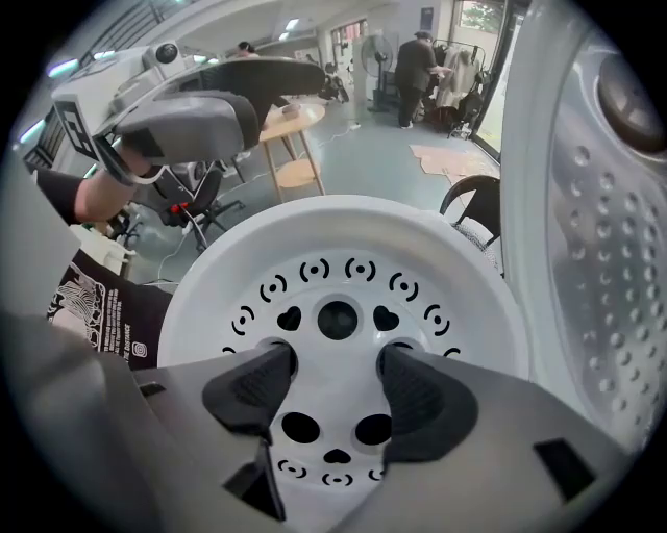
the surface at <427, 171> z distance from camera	1.7 m
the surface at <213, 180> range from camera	1.3 m
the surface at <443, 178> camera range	1.6 m
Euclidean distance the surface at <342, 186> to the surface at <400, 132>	1.8 m
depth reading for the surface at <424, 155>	1.8 m
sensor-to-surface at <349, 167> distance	1.9 m
